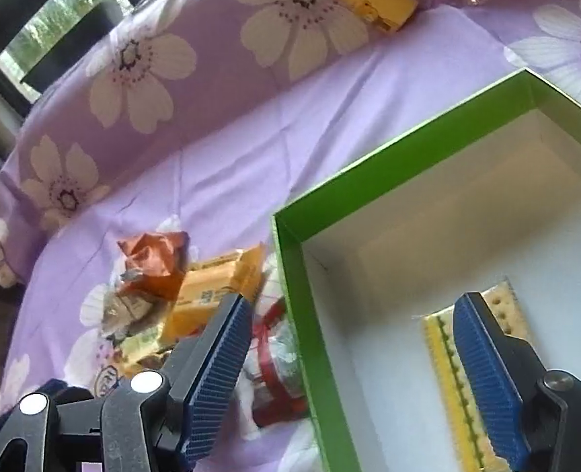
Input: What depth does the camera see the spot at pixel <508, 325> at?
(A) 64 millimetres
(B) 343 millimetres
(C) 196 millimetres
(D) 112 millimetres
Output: C
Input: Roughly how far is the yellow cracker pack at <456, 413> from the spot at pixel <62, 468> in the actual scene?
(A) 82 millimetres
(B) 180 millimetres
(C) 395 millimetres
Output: B
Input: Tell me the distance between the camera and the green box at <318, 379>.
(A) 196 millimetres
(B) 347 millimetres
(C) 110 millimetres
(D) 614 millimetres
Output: A
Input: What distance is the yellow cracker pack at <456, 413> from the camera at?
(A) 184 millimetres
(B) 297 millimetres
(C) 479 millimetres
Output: A
